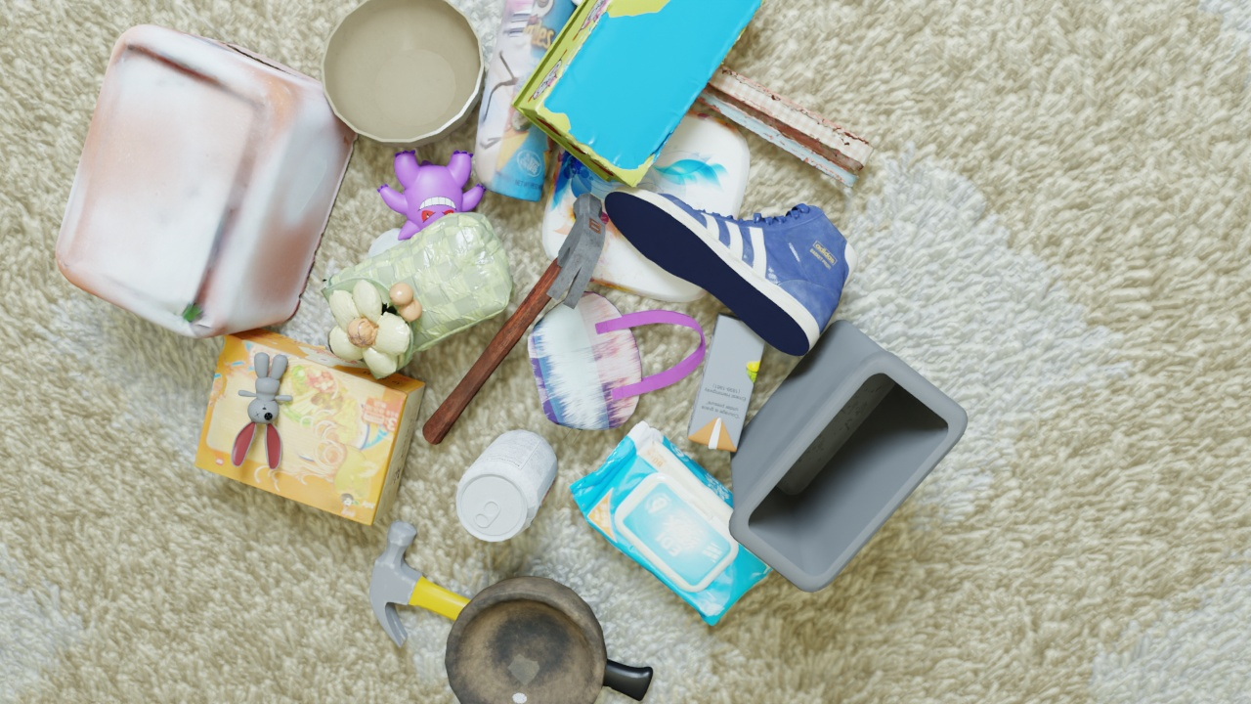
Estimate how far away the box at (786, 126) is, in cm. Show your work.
Edge pixels: (710, 79), (863, 167)
Physical span ≈ 16.5 cm
Span in pixels = √((863 − 710)² + (167 − 79)²) = 177 px
Focal length ≈ 900 px
Depth = focal length × physical span ÷ span in pixels = 900 × 16.5 ÷ 177 = 83.9 cm
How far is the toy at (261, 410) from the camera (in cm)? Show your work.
Edge pixels: (283, 354), (270, 469)
Physical span ≈ 11.1 cm
Span in pixels = √((283 − 270)² + (469 − 354)²) = 116 px
Depth = focal length × physical span ÷ span in pixels = 900 × 11.1 ÷ 116 = 86.1 cm
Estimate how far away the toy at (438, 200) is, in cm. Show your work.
Edge pixels: (380, 195), (471, 156)
Physical span ≈ 9.7 cm
Span in pixels = √((471 − 380)² + (195 − 156)²) = 99 px
Depth = focal length × physical span ÷ span in pixels = 900 × 9.7 ÷ 99 = 88.2 cm
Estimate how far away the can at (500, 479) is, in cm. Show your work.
Edge pixels: (535, 433), (473, 535)
Physical span ≈ 11.8 cm
Span in pixels = √((535 − 473)² + (535 − 433)²) = 119 px
Depth = focal length × physical span ÷ span in pixels = 900 × 11.8 ÷ 119 = 89.2 cm
